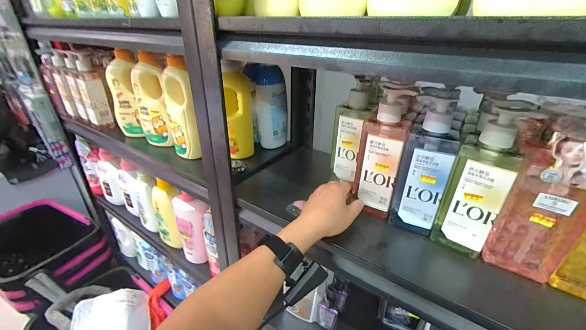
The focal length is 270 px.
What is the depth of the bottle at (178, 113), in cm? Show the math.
Endpoints: (170, 54), (188, 159)
Real span ≈ 23.8 cm
Span in pixels = sqrt((188 - 170)^2 + (159 - 54)^2) = 107 px
Depth = focal length * real span / span in pixels = 270 * 23.8 / 107 = 60.1 cm
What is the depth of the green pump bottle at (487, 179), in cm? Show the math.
Endpoints: (517, 99), (448, 246)
Real span ≈ 22.6 cm
Span in pixels = sqrt((517 - 448)^2 + (246 - 99)^2) = 162 px
Depth = focal length * real span / span in pixels = 270 * 22.6 / 162 = 37.7 cm
